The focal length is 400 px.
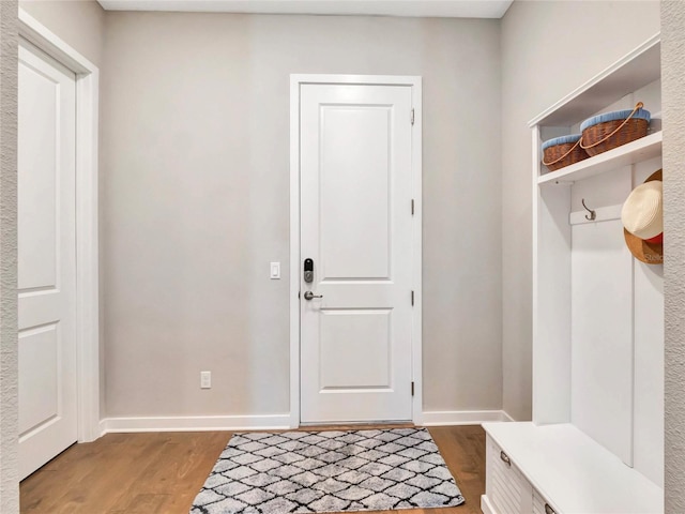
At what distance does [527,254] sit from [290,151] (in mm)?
1668

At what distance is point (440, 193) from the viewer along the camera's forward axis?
281 cm

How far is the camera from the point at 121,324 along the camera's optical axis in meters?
2.73

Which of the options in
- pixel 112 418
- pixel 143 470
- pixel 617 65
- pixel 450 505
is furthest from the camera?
pixel 112 418

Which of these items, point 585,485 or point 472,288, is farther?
point 472,288

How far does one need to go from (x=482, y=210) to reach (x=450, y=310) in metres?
0.73

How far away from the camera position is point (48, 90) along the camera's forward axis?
2303mm

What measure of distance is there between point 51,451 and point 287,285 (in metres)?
1.65

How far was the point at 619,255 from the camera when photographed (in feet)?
5.14

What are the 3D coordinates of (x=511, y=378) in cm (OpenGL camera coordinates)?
(113, -81, -269)

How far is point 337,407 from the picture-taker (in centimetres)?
277

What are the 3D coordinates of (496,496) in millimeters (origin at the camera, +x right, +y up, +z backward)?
(665, -1036, -1745)

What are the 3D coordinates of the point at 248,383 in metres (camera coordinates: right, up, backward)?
(-0.64, -0.87, -2.76)

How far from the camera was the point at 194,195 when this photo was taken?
108 inches

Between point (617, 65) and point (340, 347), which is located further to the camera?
point (340, 347)

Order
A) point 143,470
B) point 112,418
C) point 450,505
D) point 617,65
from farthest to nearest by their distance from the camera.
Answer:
point 112,418 > point 143,470 > point 450,505 > point 617,65

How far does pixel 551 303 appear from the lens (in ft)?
5.93

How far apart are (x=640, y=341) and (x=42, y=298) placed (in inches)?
114

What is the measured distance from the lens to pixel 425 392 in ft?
9.21

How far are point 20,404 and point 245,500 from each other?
130cm

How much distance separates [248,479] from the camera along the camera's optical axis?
2.09 m

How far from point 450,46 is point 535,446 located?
2.51 meters
